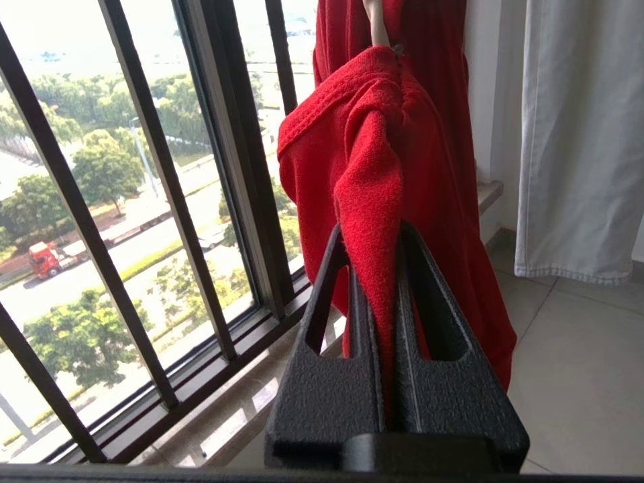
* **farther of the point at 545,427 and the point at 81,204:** the point at 545,427
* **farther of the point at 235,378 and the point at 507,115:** the point at 507,115
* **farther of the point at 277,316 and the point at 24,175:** the point at 277,316
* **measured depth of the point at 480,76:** 54 inches
